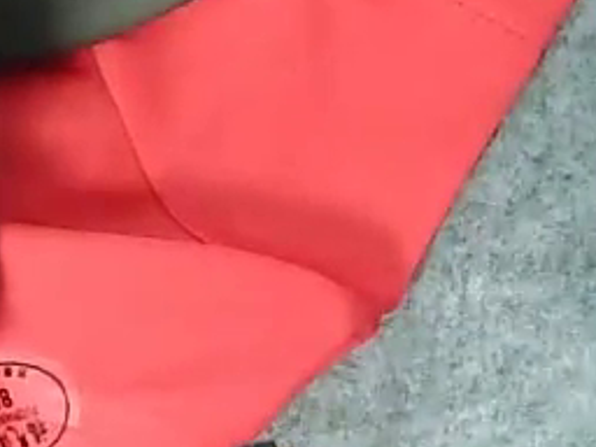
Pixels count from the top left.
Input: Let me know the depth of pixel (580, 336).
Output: 24.4 centimeters
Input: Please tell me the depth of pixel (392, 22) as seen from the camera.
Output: 23.7 centimeters
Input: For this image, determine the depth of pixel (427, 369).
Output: 25.0 centimeters
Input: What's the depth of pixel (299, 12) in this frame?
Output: 23.4 centimeters
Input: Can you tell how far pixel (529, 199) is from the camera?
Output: 24.5 centimeters
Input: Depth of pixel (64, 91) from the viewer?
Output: 22.7 centimeters
